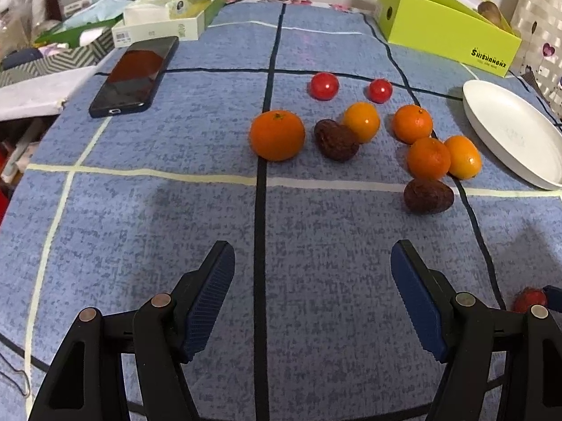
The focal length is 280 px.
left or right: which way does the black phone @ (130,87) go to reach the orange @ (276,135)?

right

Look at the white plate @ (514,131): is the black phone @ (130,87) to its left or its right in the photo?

left

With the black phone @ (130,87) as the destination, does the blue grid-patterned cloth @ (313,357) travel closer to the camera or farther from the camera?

farther

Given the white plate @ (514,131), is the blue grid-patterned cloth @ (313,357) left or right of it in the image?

left

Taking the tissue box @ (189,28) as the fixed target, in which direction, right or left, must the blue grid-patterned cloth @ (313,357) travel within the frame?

left

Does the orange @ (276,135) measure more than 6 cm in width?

No

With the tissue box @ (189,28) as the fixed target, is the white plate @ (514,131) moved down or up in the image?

up

